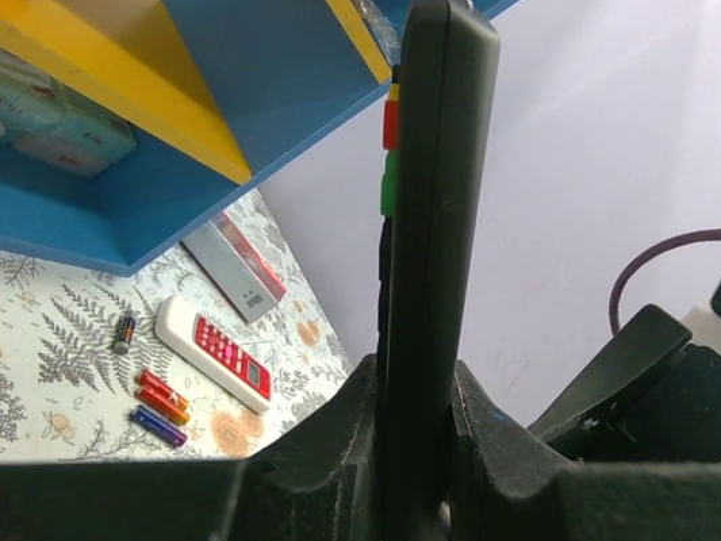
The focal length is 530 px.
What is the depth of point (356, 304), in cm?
87.8
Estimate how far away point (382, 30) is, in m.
0.34
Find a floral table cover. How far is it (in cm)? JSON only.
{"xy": [68, 390], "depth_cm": 32.8}
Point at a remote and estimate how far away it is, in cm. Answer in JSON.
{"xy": [184, 329], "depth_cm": 44.8}
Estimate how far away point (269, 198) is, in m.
0.93
